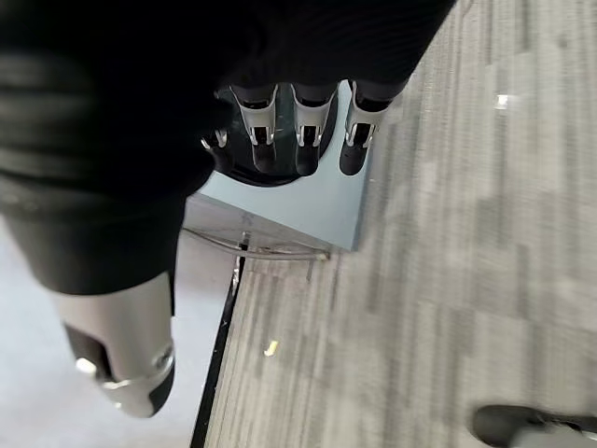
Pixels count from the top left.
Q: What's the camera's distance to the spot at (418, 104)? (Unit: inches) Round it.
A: I'd estimate 28in.
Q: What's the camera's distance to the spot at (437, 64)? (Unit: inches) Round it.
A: I'd estimate 28in.
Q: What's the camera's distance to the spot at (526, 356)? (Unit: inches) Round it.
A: I'd estimate 19in.
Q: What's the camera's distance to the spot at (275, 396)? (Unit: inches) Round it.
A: I'd estimate 35in.
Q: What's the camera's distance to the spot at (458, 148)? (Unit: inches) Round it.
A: I'd estimate 25in.
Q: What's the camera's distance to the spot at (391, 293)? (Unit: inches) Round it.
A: I'd estimate 26in.
